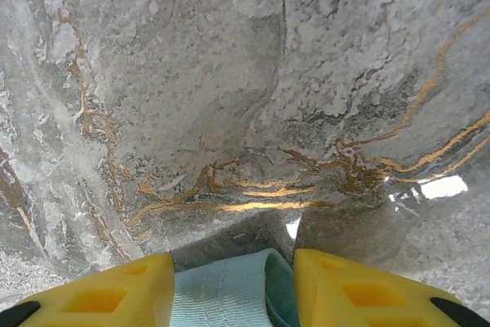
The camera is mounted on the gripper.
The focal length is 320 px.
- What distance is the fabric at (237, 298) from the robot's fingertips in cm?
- The fabric is 0.9 centimetres away.
